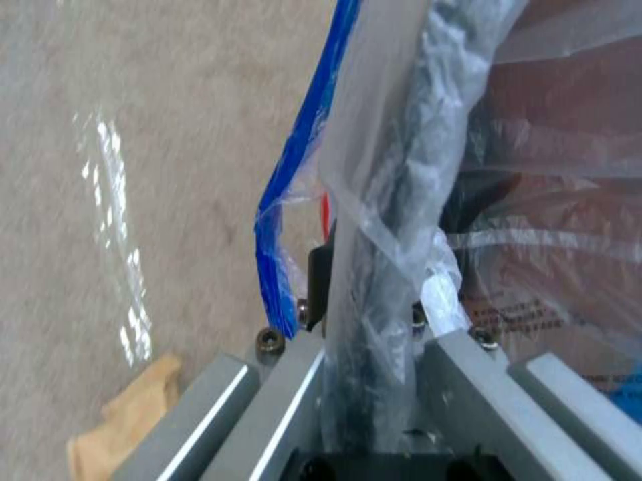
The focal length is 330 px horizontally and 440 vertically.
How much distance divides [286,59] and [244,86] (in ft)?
0.200

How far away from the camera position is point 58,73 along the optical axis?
0.366m

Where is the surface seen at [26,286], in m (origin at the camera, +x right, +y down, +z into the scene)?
(-0.332, 0.042, 0.367)

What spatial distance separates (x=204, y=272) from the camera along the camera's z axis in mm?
411

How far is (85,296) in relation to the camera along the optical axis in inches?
15.00

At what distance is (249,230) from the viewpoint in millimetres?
422

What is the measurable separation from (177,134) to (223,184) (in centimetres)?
6.9

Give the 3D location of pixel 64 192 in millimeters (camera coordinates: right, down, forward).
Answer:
(-293, -39, 372)

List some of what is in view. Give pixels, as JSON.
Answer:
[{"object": "brown paper bag", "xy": [126, 421]}]

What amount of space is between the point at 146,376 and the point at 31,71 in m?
0.286

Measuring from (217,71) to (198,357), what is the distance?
0.886 feet

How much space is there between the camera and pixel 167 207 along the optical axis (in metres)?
0.398

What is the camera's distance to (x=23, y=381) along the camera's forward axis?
1.214ft

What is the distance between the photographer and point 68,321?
378 millimetres

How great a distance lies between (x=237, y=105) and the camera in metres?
0.413
